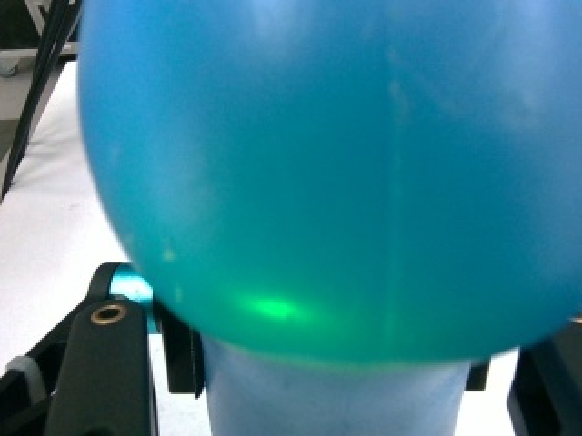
Camera-to-bottle at (x=359, y=171) range?
Options: 6 cm | 2 cm | 4 cm
6 cm
How far is pixel (x=44, y=140) from where the picture was taken?
Options: 37 cm | 20 cm
37 cm
Are the camera and pixel (x=382, y=309) more than 15 cm apart?
Options: No | Yes
No
What depth would a depth sensor at the camera report for pixel (x=310, y=418)?
Options: 18 cm | 29 cm | 7 cm | 11 cm
7 cm
Report the depth value at pixel (x=113, y=253).
Options: 13 cm | 40 cm | 28 cm | 19 cm
28 cm
Report the point-to-point distance between the bottle at (x=359, y=171) and pixel (x=286, y=416).
Options: 5 cm | 35 cm | 9 cm | 18 cm
5 cm
